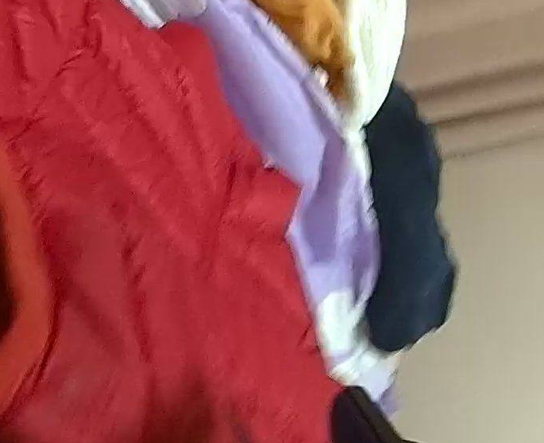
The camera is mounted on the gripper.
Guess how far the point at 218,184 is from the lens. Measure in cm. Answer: 32.0 cm
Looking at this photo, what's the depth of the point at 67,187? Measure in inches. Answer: 7.3 in
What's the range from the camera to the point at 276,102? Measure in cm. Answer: 41.1 cm
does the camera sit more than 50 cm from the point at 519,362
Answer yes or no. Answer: yes
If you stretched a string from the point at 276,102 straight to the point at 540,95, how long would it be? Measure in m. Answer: 1.307 m
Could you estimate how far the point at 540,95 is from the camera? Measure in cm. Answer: 134.6 cm
